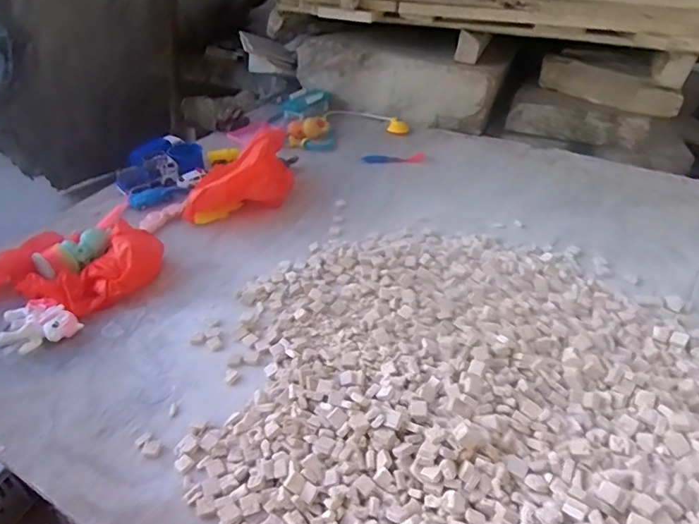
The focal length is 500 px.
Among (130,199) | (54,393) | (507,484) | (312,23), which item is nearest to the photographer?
(507,484)

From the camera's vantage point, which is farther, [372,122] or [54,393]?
[372,122]

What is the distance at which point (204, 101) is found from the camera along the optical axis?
1.36m

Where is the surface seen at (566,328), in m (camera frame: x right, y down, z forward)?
(0.240, 0.075, 0.578)

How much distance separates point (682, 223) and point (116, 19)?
1245 millimetres

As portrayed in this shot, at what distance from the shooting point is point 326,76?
1.16m

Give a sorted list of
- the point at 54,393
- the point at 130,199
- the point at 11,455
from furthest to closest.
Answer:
the point at 130,199 → the point at 54,393 → the point at 11,455

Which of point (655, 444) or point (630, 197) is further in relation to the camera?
point (630, 197)

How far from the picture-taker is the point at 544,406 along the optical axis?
502 mm

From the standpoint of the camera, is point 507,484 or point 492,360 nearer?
point 507,484

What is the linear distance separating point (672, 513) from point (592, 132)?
0.88 meters

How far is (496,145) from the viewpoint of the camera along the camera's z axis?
1.07 meters

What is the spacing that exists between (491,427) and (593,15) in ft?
2.63

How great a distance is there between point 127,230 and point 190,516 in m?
0.41

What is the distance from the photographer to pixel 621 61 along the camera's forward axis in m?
1.15

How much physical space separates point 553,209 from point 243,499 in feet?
2.20

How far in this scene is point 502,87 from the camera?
1199 mm

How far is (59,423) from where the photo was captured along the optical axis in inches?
19.76

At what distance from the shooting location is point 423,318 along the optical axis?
0.61m

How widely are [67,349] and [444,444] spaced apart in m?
0.45

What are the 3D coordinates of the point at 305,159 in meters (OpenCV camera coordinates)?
(-0.090, -0.201, 0.983)

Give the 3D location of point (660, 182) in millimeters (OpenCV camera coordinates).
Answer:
(535, -137, 914)

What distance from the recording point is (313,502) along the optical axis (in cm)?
42.6
